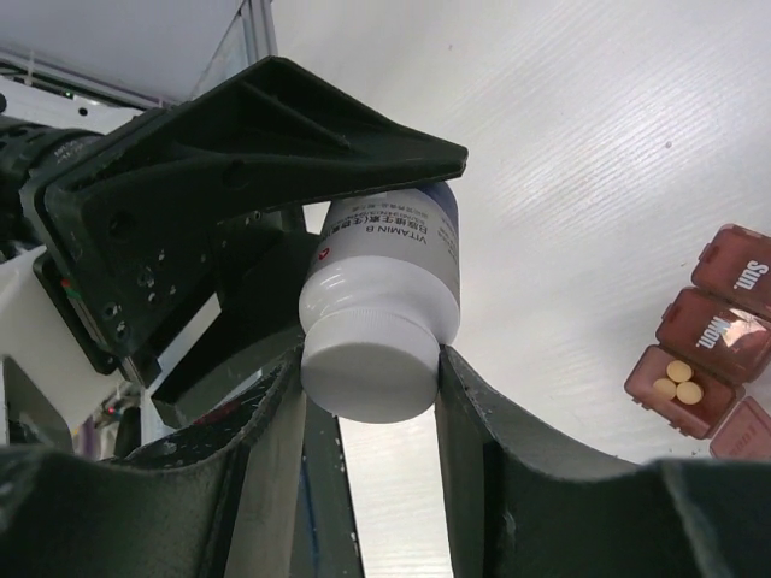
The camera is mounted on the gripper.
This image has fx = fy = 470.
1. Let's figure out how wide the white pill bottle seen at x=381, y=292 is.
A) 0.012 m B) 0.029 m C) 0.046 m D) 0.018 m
C) 0.046 m
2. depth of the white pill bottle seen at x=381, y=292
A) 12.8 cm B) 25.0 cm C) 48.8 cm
A) 12.8 cm
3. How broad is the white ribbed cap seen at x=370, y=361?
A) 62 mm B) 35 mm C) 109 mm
B) 35 mm
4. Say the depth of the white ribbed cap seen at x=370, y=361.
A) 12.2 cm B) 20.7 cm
A) 12.2 cm
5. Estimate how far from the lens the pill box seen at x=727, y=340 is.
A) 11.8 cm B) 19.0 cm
B) 19.0 cm
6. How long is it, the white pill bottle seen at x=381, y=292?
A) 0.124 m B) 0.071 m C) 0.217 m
B) 0.071 m
